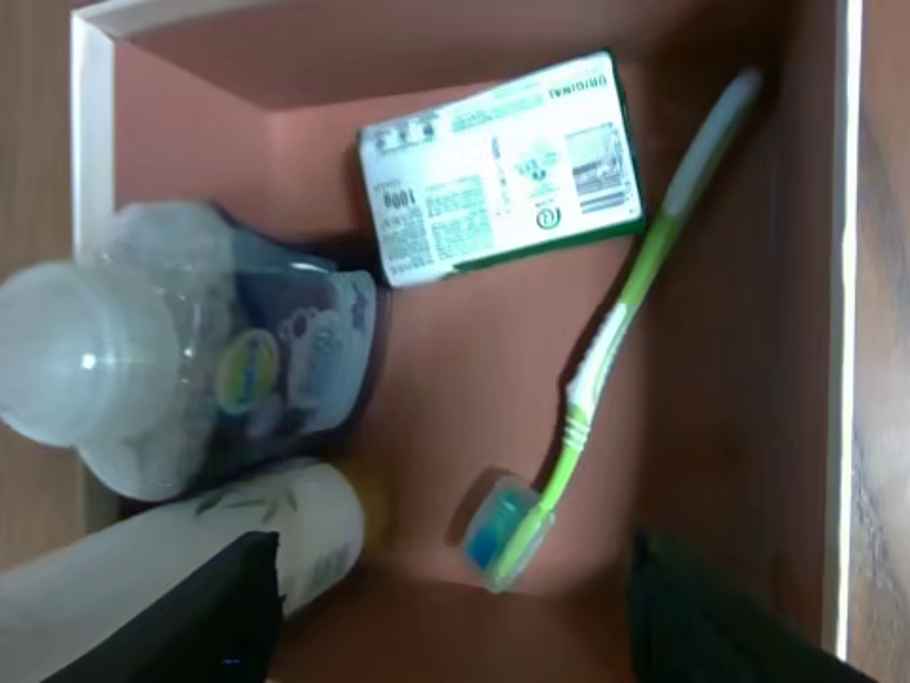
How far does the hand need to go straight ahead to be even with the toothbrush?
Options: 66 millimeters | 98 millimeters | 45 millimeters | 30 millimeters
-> 98 millimeters
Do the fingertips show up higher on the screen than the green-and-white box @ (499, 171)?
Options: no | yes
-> no
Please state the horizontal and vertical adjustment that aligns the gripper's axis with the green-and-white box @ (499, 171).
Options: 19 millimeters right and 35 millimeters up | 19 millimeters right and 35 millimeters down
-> 19 millimeters right and 35 millimeters up
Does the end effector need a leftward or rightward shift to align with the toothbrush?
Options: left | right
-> right
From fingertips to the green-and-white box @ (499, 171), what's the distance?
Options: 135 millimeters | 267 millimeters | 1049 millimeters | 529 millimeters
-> 135 millimeters
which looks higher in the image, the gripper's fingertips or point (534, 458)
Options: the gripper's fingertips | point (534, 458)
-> point (534, 458)
